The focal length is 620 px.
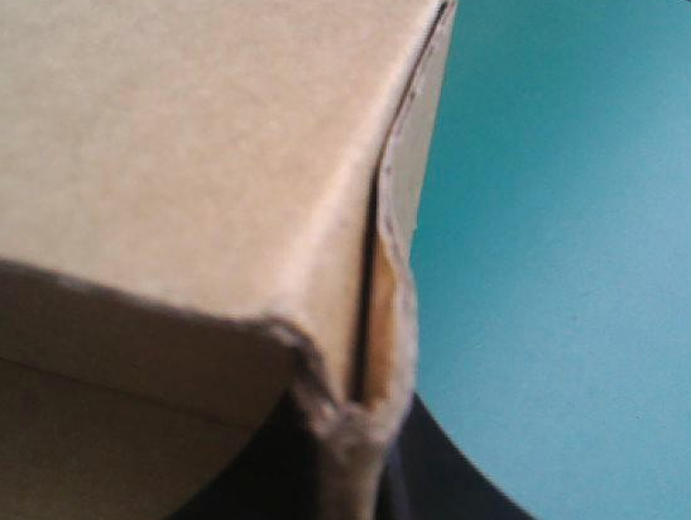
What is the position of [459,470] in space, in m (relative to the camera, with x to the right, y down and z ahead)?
(0.015, 0.027, 0.082)

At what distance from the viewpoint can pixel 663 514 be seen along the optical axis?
23.6cm

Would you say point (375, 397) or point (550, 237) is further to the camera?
point (550, 237)

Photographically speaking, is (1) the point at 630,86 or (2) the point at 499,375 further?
(1) the point at 630,86

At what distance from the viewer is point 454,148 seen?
33.2 cm

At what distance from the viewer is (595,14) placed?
1.278 ft

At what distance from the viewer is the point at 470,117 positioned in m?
0.34

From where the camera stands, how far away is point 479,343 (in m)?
0.27

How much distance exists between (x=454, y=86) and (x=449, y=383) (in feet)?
0.58

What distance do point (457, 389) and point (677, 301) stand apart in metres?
0.11

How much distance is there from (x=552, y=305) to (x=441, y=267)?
5.2cm

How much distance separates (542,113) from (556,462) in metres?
0.19

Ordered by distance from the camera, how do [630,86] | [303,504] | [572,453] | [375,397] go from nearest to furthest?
[303,504] < [375,397] < [572,453] < [630,86]

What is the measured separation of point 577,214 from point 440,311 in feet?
0.29

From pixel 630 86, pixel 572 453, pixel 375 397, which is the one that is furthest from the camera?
pixel 630 86

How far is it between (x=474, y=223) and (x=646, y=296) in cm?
8.2

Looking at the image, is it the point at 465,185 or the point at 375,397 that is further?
the point at 465,185

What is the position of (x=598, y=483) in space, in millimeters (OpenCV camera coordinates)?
(96, 85, 242)

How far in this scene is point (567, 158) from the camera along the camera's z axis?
1.071ft

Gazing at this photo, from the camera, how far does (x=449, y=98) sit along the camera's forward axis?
0.35 m

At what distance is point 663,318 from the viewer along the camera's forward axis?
0.28 metres

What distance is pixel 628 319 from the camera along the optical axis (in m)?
0.28

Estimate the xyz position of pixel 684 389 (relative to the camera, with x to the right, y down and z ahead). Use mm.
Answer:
(138, 53, 260)
